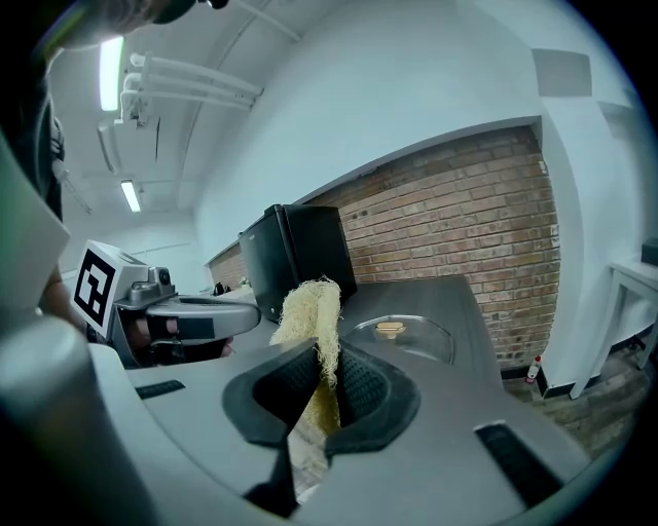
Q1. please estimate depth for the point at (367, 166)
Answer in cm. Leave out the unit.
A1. 75.6

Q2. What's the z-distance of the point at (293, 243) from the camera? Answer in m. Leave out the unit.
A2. 0.546

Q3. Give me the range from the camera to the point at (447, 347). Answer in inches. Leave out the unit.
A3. 11.3

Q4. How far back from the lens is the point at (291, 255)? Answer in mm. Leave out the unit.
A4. 538

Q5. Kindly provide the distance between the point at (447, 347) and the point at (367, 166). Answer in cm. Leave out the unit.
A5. 85.9

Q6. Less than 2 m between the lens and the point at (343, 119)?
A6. yes

